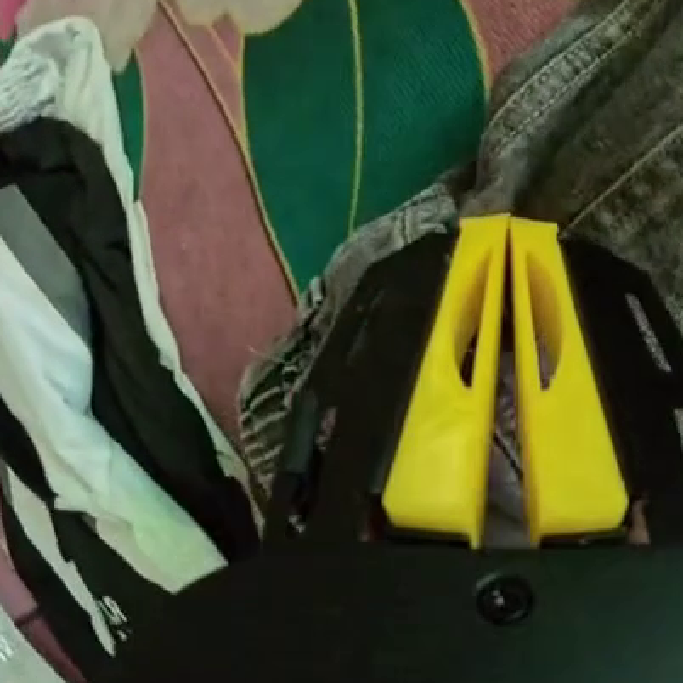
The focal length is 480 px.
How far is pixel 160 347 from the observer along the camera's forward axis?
31.8 cm

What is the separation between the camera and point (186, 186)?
292 mm

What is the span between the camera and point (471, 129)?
0.183m

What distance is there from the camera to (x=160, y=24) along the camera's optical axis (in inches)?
11.40

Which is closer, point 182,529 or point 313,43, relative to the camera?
point 313,43

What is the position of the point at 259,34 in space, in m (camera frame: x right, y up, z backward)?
(-0.058, 0.166, -0.238)

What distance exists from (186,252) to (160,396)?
9.1cm

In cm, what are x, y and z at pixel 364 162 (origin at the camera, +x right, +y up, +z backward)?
(0.8, 8.3, -21.5)

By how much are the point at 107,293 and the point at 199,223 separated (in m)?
0.087

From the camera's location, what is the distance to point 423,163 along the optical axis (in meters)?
0.198

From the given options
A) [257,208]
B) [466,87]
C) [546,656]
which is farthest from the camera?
[257,208]

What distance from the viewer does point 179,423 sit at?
30.4cm

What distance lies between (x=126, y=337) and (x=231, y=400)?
0.082 m

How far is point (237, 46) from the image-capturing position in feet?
0.816

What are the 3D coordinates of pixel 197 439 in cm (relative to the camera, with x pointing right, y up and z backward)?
(-9.1, -6.2, -30.2)

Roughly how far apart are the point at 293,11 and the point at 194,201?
0.416 ft

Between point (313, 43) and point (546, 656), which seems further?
point (313, 43)

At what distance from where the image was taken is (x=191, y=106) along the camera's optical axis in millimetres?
279

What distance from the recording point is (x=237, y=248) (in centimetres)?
27.5

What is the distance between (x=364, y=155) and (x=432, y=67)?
52 mm

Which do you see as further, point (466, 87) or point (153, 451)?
point (153, 451)

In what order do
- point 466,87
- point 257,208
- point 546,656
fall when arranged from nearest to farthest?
point 546,656 < point 466,87 < point 257,208

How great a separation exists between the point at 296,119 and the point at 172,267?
13.5 cm
